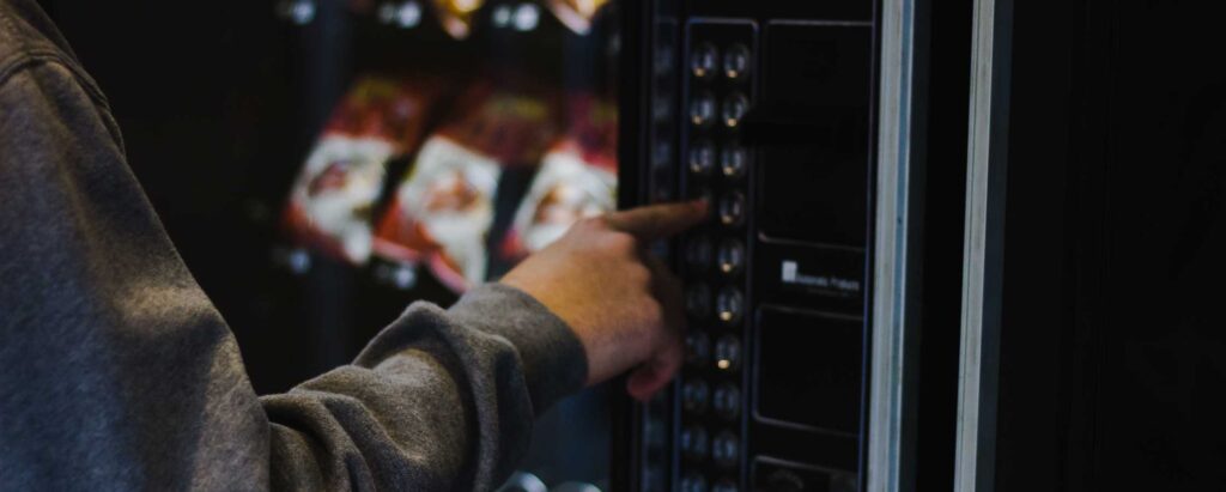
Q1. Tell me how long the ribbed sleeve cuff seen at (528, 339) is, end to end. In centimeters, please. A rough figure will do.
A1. 9

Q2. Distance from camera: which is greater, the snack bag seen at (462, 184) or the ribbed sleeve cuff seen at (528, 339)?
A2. snack bag

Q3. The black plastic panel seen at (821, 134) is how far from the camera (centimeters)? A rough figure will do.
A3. 165

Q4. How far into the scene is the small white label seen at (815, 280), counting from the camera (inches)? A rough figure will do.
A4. 67

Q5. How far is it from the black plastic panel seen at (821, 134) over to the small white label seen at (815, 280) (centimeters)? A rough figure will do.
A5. 11

